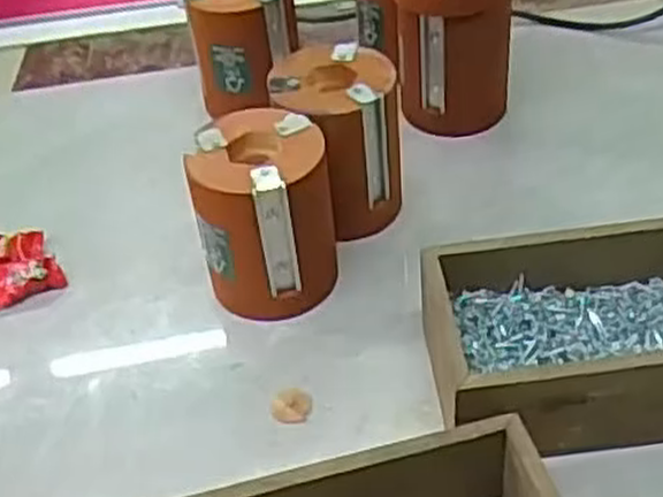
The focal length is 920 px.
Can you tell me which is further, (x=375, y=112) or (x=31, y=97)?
(x=31, y=97)

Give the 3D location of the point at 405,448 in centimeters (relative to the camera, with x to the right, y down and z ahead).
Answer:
(3.2, 8.7, 39.9)

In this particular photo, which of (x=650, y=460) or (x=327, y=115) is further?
(x=327, y=115)

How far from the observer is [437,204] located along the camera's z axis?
625 mm

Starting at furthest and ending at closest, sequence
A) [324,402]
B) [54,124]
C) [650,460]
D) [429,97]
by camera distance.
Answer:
[54,124], [429,97], [324,402], [650,460]

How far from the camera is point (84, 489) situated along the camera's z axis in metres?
0.47

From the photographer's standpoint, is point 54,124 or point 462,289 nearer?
point 462,289

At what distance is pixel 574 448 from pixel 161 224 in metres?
0.31

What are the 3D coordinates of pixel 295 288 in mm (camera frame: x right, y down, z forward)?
(-21, 23, 538)

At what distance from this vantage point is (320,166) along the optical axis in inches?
19.93

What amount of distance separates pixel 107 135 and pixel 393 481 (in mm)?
412

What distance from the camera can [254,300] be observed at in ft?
1.79

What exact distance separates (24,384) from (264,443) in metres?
0.15

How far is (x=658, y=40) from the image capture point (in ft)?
2.45

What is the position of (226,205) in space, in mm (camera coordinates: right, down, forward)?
(-57, -23, 500)

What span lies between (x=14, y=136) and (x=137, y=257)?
0.646 ft

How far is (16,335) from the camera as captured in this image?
0.56m

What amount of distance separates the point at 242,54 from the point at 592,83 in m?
0.27

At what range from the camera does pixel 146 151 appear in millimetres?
688

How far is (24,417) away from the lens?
0.51 m

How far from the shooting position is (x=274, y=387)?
0.51 metres

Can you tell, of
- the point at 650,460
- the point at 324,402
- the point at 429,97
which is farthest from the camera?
the point at 429,97

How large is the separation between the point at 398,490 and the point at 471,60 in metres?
0.34
